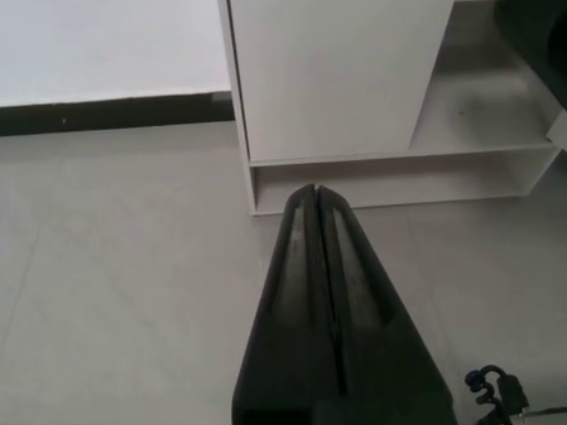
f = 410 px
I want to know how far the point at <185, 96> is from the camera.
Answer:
63.5 cm
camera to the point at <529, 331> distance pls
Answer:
48.0 cm
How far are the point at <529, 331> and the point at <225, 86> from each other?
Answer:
53.0 cm
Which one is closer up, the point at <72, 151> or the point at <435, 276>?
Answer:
the point at <435, 276>
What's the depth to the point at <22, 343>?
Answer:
46.9 cm
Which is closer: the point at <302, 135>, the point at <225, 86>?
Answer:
the point at <302, 135>
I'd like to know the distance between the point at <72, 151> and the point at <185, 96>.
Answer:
19.8 cm
